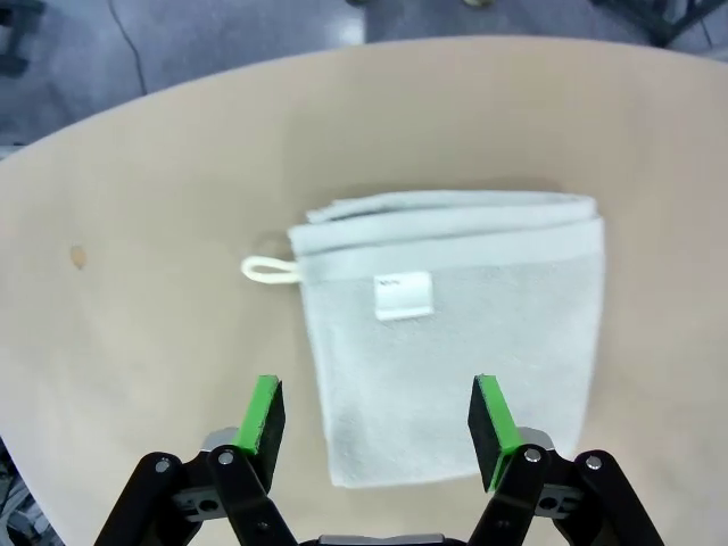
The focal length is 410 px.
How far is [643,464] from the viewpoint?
0.913 ft

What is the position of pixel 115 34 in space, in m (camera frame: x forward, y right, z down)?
(1.035, -0.846, -0.834)

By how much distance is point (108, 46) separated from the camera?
1.05m

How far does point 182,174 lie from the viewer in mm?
246

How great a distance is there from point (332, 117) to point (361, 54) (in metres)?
0.04

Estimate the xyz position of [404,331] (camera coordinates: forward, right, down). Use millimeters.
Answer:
(242, 23, 30)

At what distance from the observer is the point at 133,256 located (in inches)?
10.37

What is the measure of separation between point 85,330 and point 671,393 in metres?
0.48

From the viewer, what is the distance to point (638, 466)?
279 mm

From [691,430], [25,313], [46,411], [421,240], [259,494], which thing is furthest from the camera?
[46,411]

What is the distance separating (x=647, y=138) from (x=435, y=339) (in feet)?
0.64

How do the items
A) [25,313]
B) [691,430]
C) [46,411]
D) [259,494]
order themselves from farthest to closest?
[46,411] → [25,313] → [691,430] → [259,494]

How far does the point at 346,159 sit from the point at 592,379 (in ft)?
0.74

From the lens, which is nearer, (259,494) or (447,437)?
(259,494)

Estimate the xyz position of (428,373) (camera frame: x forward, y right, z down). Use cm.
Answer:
(24.5, 3.8, 5.6)

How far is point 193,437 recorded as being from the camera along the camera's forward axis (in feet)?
0.98

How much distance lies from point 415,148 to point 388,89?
0.128 ft

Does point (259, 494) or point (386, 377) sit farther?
point (386, 377)

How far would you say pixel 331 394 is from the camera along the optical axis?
0.25 meters

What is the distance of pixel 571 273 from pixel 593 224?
32 millimetres

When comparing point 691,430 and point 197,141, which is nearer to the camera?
point 197,141

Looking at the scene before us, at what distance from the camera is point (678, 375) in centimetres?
25.4

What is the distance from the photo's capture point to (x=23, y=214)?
0.26 meters
